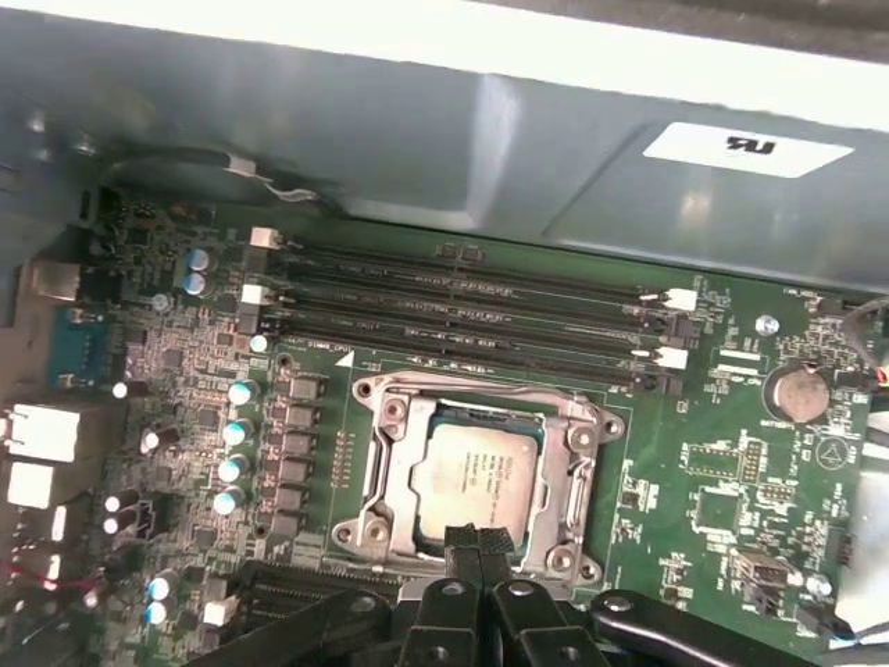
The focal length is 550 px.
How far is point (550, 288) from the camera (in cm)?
20.9
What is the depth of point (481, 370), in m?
0.21
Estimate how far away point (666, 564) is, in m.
0.21
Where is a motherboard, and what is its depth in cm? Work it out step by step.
Location: (347, 389)
Edge pixels: (127, 430), (854, 484)
Span in the image = √((854 - 127)² + (484 - 430)²) = 729 px
Real span ≈ 28.5 cm
Depth = focal length · real span / span in the image = 550 · 28.5 / 729 = 21.5 cm
